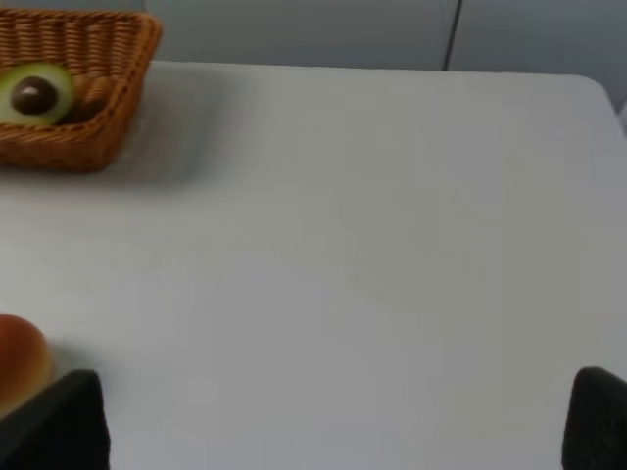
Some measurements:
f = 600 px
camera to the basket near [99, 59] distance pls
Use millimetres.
Somewhere near 620 millimetres.
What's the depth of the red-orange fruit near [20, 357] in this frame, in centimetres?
Roughly 37.2 centimetres.
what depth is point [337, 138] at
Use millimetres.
I'd say 582 millimetres.
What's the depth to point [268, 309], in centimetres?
I'd estimate 45.0 centimetres.
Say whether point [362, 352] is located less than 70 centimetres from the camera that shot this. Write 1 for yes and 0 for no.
1
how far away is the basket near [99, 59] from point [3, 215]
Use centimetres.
~20.5 centimetres
